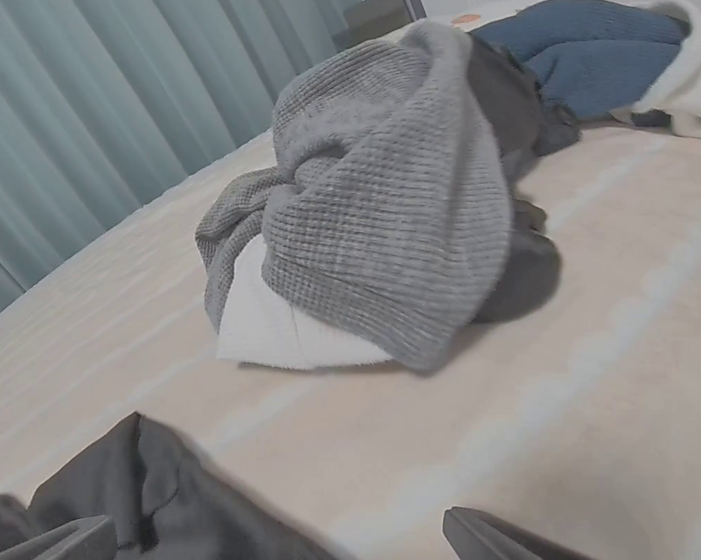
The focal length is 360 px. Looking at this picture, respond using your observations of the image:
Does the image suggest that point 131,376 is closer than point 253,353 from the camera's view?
No

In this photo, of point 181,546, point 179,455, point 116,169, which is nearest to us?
point 181,546

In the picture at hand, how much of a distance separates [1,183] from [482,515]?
5.105 ft

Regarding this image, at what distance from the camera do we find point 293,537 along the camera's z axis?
0.319 feet

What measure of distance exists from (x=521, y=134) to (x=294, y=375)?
0.716 ft

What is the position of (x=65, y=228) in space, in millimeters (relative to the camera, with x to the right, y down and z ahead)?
(-1017, -227, 1069)

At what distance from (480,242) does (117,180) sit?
1338mm

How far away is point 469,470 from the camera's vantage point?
11.2 cm

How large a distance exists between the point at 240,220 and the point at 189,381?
0.12 m

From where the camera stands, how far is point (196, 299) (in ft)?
0.95

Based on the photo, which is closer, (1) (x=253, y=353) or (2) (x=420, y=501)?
(2) (x=420, y=501)

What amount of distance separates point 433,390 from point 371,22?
145.9 centimetres

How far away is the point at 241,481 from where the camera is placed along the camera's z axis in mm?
131

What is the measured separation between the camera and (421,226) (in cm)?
12.8

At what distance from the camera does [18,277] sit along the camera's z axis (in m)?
1.03

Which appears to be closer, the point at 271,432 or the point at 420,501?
the point at 420,501

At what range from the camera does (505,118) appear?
0.23 m

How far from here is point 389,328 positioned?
0.14m

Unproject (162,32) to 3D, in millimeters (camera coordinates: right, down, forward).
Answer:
(-581, -871, 1015)

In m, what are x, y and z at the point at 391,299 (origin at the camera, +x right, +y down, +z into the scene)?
(0.015, 0.007, 0.131)

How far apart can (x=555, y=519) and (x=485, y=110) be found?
210 millimetres

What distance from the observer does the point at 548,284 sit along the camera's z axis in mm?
159

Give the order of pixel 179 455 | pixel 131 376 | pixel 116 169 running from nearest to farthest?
pixel 179 455
pixel 131 376
pixel 116 169
